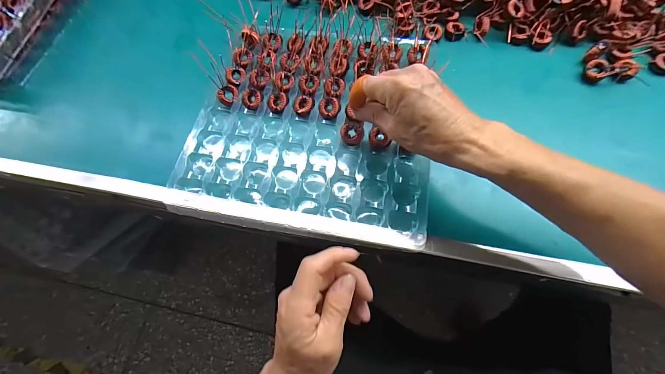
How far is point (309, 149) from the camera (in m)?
0.359
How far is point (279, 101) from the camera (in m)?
0.386
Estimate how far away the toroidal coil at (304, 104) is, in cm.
38.3
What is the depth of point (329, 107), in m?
0.370
